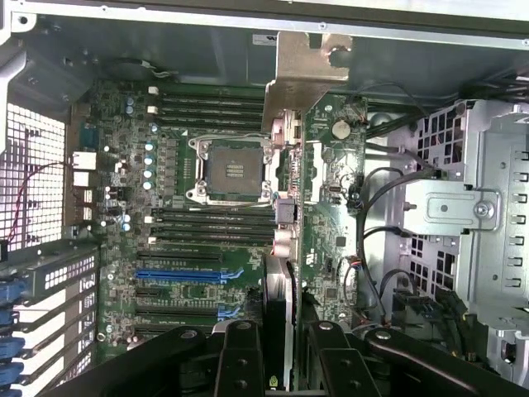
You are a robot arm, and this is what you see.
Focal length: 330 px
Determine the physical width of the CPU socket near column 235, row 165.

0.085 m

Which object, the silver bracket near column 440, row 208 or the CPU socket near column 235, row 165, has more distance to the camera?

the CPU socket

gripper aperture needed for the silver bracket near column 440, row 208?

0.048 m

